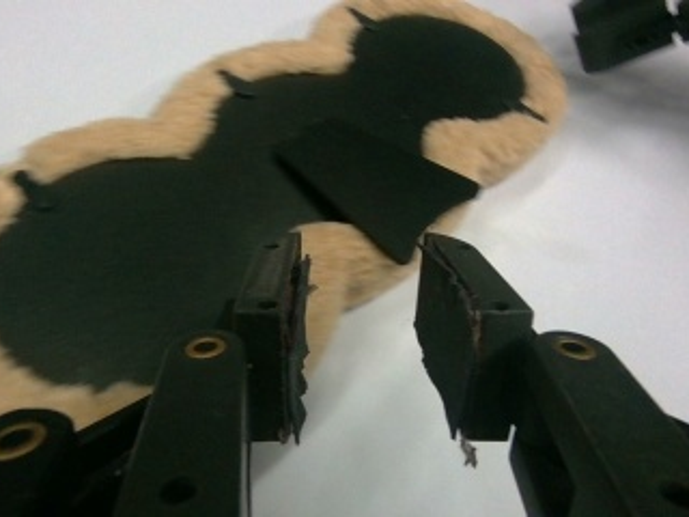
### Depth estimate for the spot at pixel (345, 126), please. In cm, please. Round it. Reply in plain English.
20 centimeters from the camera.

### Which one is more in the foreground, the spot at pixel (470, 104) or the spot at pixel (425, 397)? Reply in plain English.
It looks like the spot at pixel (425, 397) is nearer.

### Depth estimate for the spot at pixel (677, 225), please. In cm, please. Round it. Reply in plain English.
Roughly 24 centimeters.

### What depth does the camera see the spot at pixel (662, 54) at (cm)? Round it. Reply in plain English.
I'd estimate 33 centimeters.

### I'd like the distance from the camera to the spot at pixel (280, 227). In cm, please. Round it. Reply in plain English.
The camera is 17 centimeters from the spot at pixel (280, 227).

### What's the as-the-crow-flies distance from the spot at pixel (524, 138) to the spot at pixel (470, 104) (cm)? Round it. Reply in plain English.
Somewhere around 3 centimeters.

